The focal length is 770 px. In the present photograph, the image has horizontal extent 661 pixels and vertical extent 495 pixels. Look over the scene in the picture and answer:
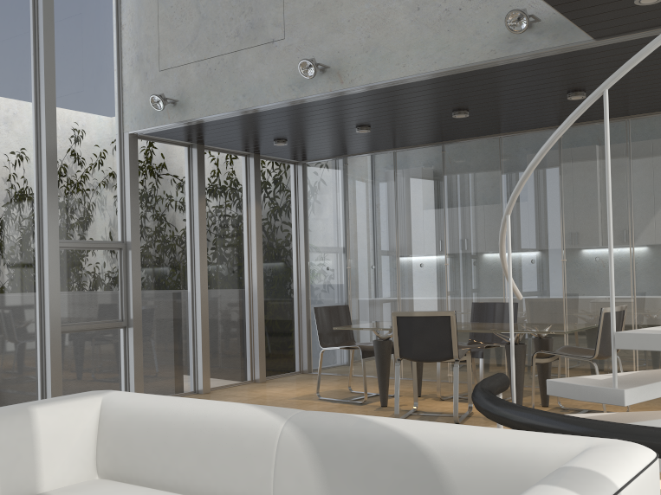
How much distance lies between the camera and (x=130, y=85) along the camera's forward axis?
24.9 feet

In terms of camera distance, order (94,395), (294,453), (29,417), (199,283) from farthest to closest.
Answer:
1. (199,283)
2. (94,395)
3. (29,417)
4. (294,453)

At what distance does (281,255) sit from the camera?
31.4 feet

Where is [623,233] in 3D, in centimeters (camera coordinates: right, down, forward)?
(287, -14, 748)

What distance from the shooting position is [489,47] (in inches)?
211

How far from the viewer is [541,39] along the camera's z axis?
5.13m

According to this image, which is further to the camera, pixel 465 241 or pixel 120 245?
pixel 465 241

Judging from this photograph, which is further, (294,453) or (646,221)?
(646,221)

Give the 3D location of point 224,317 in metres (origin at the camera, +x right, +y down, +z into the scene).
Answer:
(-1.20, 0.79, 8.72)

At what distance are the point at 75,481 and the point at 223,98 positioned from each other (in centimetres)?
426

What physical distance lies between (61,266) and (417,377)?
3.54m

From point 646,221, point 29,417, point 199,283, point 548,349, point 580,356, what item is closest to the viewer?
point 29,417

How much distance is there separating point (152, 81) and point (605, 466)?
6.32 meters

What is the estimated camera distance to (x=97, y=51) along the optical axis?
749 cm

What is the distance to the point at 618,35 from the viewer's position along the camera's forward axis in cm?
483

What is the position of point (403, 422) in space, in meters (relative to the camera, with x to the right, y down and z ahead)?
(0.25, 0.60, 2.63)

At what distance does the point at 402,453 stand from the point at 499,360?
5960 mm

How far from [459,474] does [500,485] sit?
138mm

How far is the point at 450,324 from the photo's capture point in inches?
244

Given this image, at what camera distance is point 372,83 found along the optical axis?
5.92m

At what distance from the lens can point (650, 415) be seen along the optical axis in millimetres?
3195

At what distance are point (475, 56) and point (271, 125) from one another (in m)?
2.59

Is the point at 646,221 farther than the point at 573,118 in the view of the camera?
Yes
